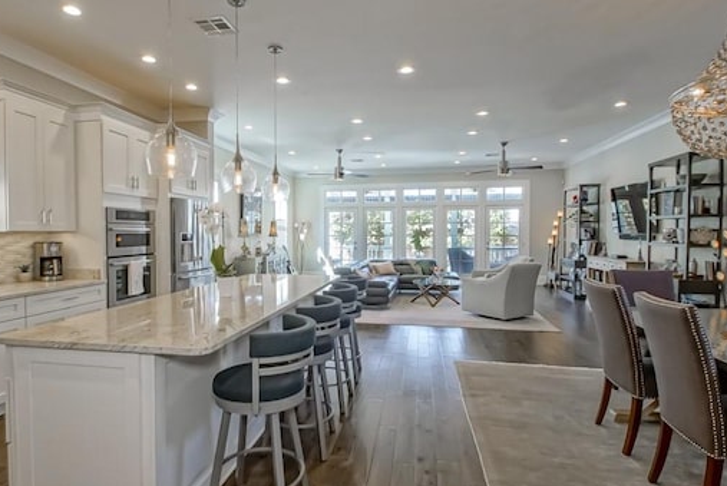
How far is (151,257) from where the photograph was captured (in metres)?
4.80

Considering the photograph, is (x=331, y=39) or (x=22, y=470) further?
(x=331, y=39)

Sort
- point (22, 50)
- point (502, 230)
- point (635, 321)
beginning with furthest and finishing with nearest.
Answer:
1. point (502, 230)
2. point (22, 50)
3. point (635, 321)

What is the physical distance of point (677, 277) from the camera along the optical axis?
558cm

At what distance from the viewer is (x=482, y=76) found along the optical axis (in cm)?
455

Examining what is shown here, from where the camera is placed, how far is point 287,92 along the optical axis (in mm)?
4973

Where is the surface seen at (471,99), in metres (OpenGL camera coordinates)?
(1.30, 1.75, -5.36)

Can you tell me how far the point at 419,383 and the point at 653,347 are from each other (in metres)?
2.02

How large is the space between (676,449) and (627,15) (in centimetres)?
298

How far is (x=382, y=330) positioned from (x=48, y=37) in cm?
475

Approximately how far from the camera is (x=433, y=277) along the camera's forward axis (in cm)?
845

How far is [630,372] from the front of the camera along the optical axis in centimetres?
283

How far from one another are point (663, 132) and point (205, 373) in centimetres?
687

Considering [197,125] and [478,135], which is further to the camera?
[478,135]

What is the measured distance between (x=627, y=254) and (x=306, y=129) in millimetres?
5817

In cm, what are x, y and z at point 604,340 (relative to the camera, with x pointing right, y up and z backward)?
(163, -66, -311)

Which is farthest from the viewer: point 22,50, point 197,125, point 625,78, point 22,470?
point 197,125

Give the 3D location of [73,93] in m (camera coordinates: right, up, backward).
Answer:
(-2.90, 1.49, -4.25)

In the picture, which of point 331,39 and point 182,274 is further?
point 182,274

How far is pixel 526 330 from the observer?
6066 mm

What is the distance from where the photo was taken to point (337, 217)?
1218cm

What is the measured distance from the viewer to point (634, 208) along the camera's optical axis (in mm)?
7173

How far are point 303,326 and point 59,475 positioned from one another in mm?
1224
